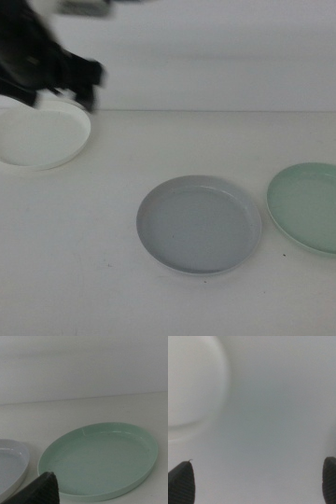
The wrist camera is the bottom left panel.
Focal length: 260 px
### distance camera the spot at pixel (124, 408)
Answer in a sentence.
Looking through the camera, the spot at pixel (124, 408) is about 565 millimeters away.

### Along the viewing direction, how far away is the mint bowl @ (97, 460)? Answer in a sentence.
The range from the camera to the mint bowl @ (97, 460) is 409 millimeters.

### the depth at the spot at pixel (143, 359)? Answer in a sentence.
Along the camera's viewing axis, the spot at pixel (143, 359) is 579 millimeters out.

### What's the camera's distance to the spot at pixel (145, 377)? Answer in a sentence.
Looking through the camera, the spot at pixel (145, 377) is about 598 millimeters away.

